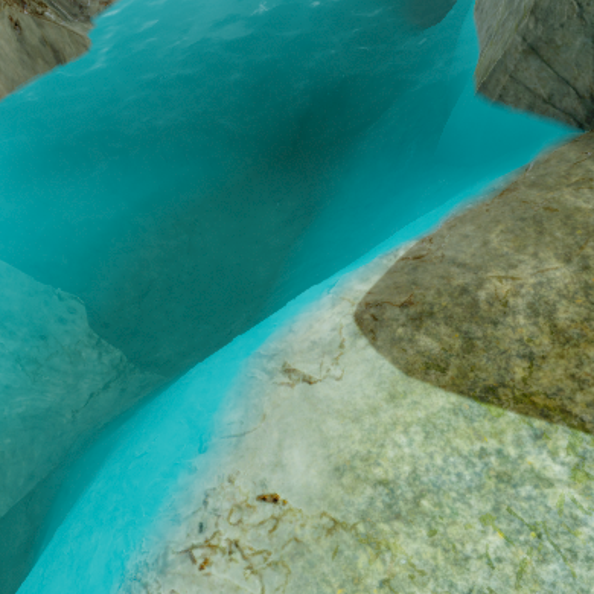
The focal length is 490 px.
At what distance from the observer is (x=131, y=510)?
5.90 metres

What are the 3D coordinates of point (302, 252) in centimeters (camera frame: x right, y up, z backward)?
(9, 116, -1304)

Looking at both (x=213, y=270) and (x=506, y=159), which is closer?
(x=506, y=159)

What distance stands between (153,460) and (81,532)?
1.31m

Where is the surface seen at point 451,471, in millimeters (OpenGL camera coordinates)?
(1583, -1821, -5111)

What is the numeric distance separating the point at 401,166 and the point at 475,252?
6.13m

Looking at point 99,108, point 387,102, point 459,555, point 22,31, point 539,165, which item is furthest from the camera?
point 387,102

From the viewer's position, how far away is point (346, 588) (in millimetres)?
4591

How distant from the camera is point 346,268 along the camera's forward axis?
7.95m

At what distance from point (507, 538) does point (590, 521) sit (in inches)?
30.1

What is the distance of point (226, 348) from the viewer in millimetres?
7828

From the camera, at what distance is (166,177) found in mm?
15255

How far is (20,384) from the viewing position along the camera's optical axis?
11.8m

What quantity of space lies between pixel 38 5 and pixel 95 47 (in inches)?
64.7

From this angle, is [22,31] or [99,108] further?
[99,108]

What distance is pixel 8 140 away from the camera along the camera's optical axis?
12.9m

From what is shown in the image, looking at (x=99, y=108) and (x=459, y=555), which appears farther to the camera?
(x=99, y=108)

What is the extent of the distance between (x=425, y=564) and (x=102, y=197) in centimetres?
1331

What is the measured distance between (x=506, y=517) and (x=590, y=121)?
21.2ft

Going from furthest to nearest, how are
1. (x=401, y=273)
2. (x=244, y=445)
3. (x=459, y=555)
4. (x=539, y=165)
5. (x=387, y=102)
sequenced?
(x=387, y=102)
(x=539, y=165)
(x=401, y=273)
(x=244, y=445)
(x=459, y=555)

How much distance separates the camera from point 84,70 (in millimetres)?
13432

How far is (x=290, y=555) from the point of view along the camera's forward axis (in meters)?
4.87

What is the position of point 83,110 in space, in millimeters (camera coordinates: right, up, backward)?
(-6146, 5295, -13743)
